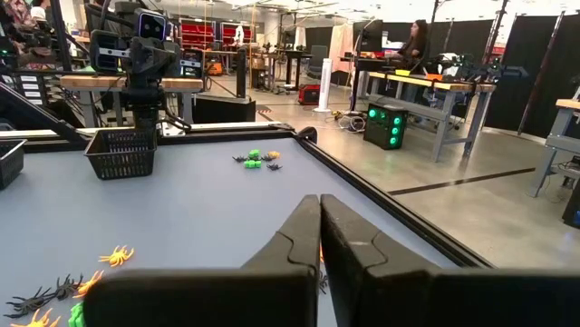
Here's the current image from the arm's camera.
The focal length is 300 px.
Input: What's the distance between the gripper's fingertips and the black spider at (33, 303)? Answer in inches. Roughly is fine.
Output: 12 in
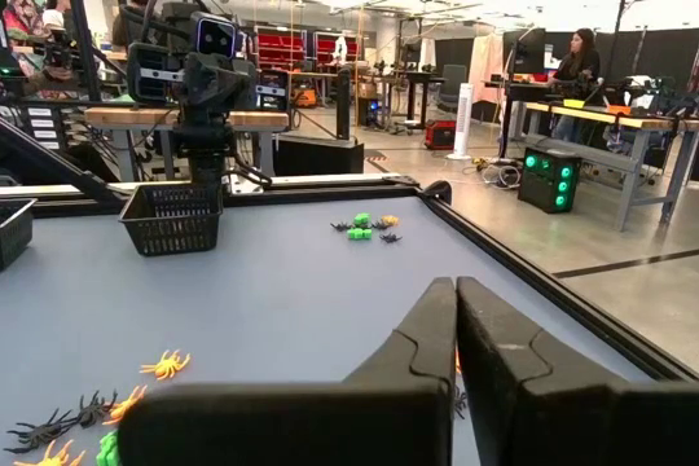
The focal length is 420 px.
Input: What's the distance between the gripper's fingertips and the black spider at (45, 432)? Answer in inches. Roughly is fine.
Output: 12 in
